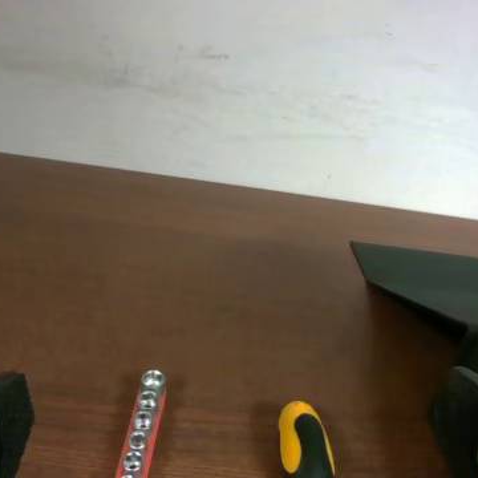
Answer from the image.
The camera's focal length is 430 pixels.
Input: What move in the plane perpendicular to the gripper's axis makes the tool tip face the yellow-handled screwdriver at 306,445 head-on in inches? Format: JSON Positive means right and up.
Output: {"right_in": 1.5, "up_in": -5.5}
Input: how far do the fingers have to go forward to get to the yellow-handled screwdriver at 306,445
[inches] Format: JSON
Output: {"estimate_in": 3.8}
